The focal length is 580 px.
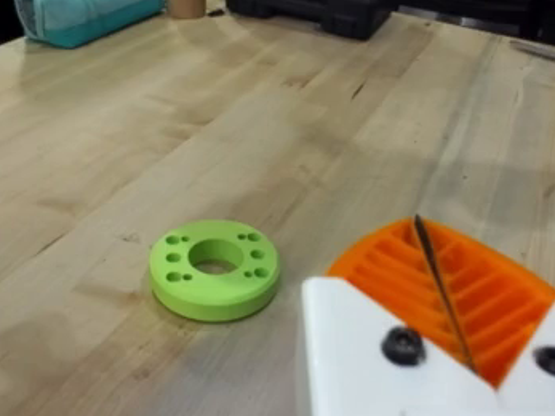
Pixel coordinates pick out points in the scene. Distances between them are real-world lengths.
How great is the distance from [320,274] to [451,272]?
0.279 meters

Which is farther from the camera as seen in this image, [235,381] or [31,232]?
[31,232]

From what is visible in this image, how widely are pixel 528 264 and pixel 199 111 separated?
1.162 ft

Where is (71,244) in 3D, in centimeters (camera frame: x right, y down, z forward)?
(-15.2, 2.6, 42.8)

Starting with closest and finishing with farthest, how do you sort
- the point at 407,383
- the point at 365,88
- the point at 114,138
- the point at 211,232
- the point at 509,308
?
the point at 407,383
the point at 509,308
the point at 211,232
the point at 114,138
the point at 365,88

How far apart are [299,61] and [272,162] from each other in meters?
0.258

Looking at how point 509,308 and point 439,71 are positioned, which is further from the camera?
point 439,71

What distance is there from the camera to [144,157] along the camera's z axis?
533 mm

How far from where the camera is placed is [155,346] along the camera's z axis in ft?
1.175

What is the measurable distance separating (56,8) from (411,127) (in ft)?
1.509

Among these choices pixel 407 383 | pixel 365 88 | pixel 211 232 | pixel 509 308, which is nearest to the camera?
pixel 407 383

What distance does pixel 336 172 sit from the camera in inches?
21.24

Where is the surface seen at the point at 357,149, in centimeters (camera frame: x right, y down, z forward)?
(7.9, -5.8, 57.6)

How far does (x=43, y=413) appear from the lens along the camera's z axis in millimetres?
314

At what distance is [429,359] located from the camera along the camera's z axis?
0.113m

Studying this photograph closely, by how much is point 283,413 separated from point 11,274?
0.210 meters

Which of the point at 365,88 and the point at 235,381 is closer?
the point at 235,381

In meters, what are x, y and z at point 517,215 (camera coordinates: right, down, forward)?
(0.208, 0.006, 0.507)

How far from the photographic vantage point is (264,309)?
39.1 cm

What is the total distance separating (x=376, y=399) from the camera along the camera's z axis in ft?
0.340

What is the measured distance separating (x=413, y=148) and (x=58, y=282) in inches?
14.29

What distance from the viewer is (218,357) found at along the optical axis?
35.4 cm

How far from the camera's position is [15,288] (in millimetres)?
387
